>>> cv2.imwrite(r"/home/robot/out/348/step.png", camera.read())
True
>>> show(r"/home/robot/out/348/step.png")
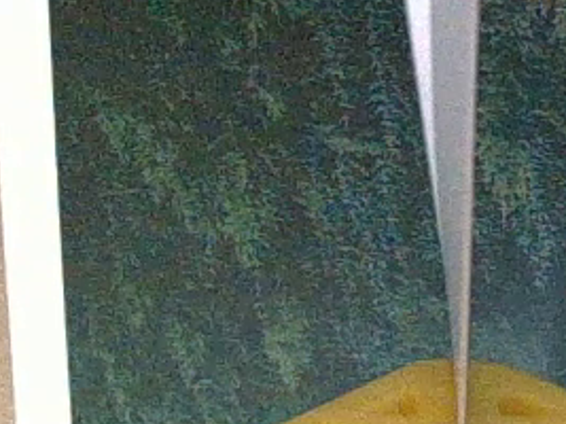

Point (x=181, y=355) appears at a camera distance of 20cm.
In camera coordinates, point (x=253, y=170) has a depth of 18cm.
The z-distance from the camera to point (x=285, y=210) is 18cm.
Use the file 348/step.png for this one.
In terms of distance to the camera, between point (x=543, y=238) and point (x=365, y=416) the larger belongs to point (x=543, y=238).
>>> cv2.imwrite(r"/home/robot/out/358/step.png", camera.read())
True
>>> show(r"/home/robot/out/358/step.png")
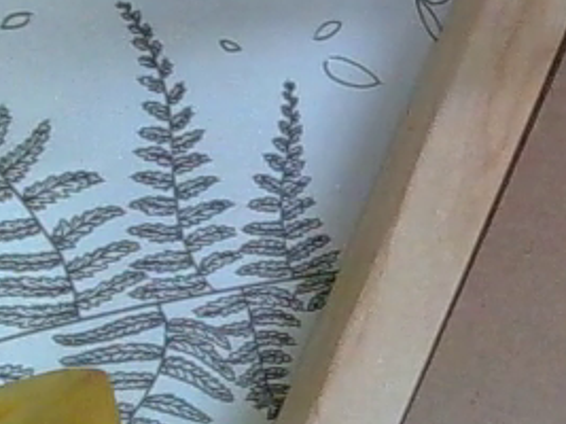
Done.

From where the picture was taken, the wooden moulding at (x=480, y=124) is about 13cm away.
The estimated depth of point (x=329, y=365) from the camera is 13cm.
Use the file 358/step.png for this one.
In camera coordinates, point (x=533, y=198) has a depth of 14cm.
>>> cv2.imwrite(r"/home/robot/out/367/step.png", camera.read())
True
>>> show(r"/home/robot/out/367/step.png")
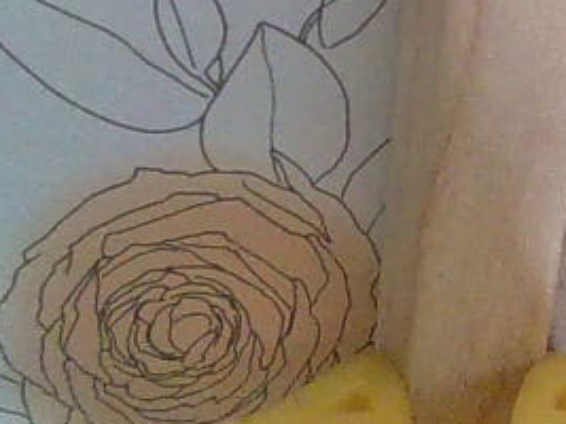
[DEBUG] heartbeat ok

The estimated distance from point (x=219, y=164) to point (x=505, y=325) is 3cm.
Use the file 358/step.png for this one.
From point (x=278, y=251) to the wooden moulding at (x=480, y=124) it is 4cm.
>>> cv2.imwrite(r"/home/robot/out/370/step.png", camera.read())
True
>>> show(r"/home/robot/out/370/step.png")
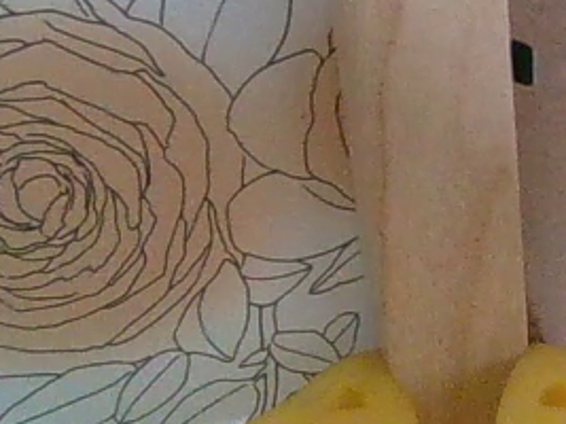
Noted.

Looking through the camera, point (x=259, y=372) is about 10cm away.
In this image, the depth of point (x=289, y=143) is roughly 9cm.
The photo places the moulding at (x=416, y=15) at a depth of 7cm.
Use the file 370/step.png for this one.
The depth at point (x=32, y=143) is 9cm.
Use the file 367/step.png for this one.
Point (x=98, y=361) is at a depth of 10cm.
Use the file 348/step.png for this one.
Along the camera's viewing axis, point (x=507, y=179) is 15cm out.
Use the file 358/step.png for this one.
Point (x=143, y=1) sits 13cm from the camera.
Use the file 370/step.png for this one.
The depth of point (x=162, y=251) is 10cm.
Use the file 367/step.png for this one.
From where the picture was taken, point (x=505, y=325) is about 9cm away.
